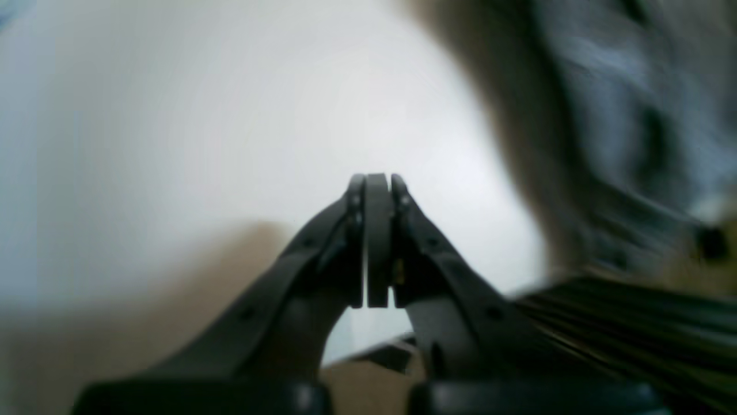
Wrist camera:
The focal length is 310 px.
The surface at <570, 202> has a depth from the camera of 17.5 cm.
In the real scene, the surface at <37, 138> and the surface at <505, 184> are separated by 23.8 cm, point to point.
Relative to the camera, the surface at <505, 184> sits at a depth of 17.6 cm.
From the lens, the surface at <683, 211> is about 16.7 cm away.
